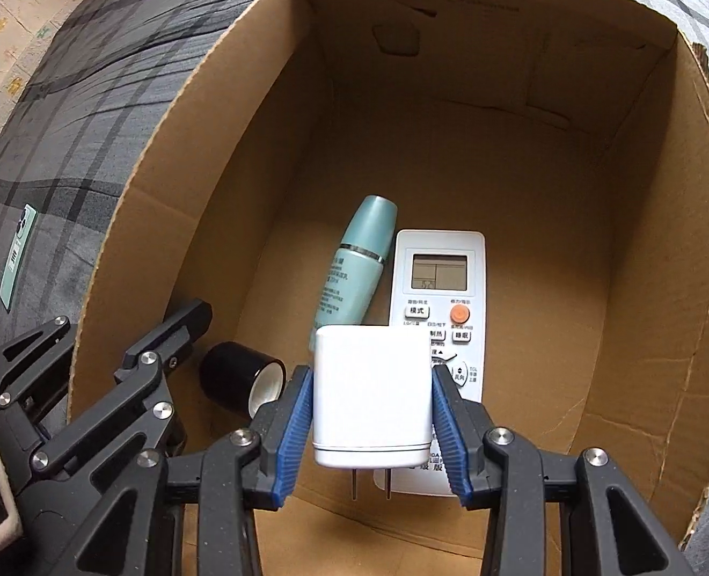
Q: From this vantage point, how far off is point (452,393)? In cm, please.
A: 10.1
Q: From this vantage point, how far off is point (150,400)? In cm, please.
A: 10.0
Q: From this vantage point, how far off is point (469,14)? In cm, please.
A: 12.5
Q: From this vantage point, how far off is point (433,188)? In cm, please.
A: 18.7
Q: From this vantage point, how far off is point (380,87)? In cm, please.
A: 20.6
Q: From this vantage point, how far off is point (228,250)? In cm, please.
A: 17.2
